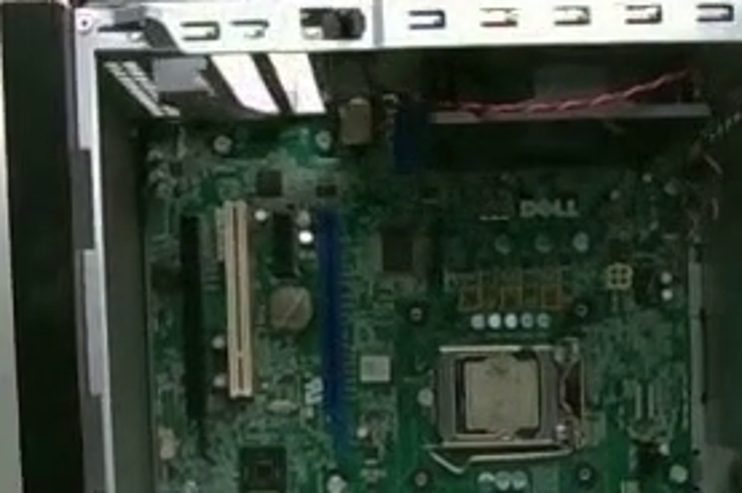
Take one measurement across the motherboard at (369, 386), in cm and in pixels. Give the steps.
Physical size ≈ 24.4 cm
Endpoints: (153, 392), (691, 378)
Size in the image = √((691 − 153)² + (392 − 378)²) = 538 px
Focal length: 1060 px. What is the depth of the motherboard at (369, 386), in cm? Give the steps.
Distance = focal length × physical size ÷ size in the image = 1060 × 24.4 ÷ 538 = 48.1 cm
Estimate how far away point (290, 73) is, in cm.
37.6
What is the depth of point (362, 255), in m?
0.476
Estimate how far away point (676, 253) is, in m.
0.481
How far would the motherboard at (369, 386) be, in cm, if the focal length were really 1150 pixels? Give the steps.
Distance = focal length × physical size ÷ size in the image = 1150 × 24.4 ÷ 538 = 52.2 cm
